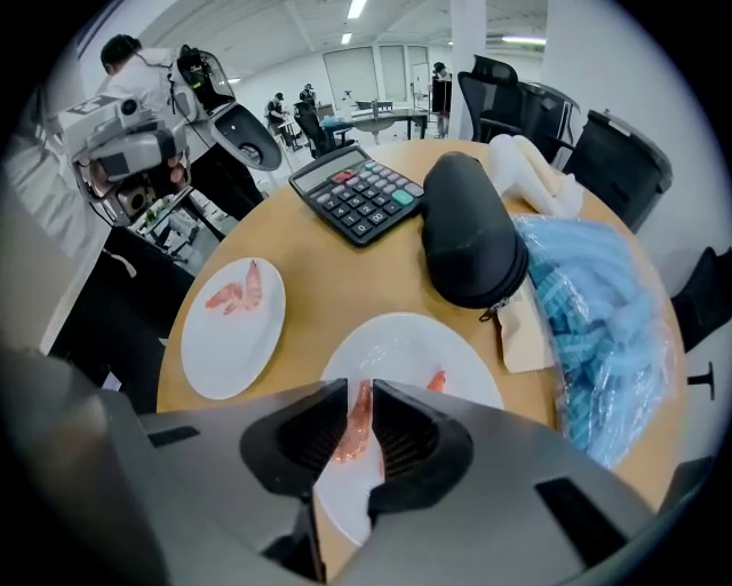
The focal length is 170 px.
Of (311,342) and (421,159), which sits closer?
(311,342)

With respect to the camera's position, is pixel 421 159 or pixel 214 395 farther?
pixel 421 159

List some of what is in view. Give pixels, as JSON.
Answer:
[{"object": "pink shrimp", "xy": [359, 411]}]

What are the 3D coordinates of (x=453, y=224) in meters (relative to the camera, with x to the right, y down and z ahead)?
(0.058, -0.045, 0.098)

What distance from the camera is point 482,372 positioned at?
0.092 m

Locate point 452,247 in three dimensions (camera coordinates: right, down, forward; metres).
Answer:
(0.053, -0.028, 0.093)

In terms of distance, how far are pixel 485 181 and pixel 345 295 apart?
149 mm

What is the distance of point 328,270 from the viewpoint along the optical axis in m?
0.164

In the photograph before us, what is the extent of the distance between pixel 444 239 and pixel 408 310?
60 millimetres

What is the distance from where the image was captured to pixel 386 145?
0.301 metres

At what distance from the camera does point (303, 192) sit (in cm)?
18.8

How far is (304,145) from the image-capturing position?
9.141 ft

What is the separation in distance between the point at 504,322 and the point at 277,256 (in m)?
0.231

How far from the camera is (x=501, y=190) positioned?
0.163 meters

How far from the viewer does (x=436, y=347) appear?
0.106 m

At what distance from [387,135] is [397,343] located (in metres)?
2.255

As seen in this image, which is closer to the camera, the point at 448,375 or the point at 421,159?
the point at 448,375

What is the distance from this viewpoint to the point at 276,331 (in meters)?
0.133
